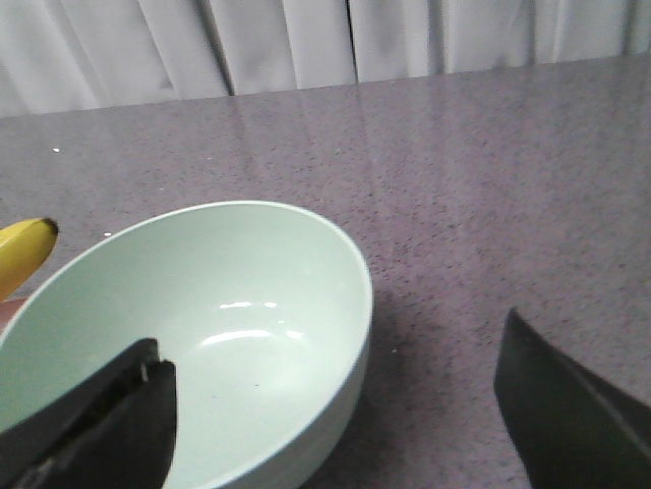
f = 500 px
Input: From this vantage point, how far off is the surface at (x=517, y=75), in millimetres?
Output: 656
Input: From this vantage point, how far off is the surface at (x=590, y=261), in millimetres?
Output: 374
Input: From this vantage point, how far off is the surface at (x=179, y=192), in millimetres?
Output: 549
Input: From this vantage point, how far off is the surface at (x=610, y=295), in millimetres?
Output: 345
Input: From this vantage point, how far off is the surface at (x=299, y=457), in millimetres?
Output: 205
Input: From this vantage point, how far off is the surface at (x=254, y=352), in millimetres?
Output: 340
